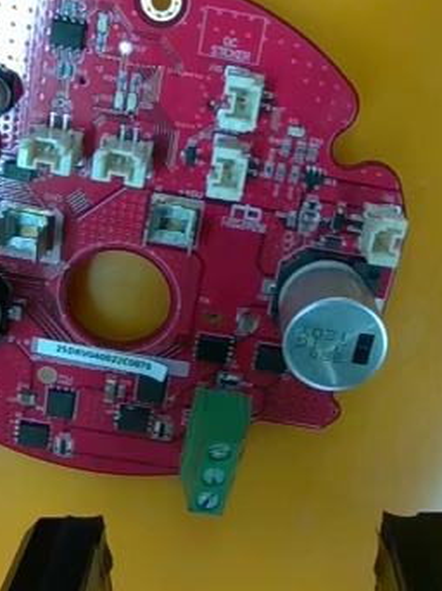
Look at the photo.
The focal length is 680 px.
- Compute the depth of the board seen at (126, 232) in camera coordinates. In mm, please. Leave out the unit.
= 113
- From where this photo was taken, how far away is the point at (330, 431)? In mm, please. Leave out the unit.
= 135
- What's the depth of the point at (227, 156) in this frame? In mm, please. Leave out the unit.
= 100
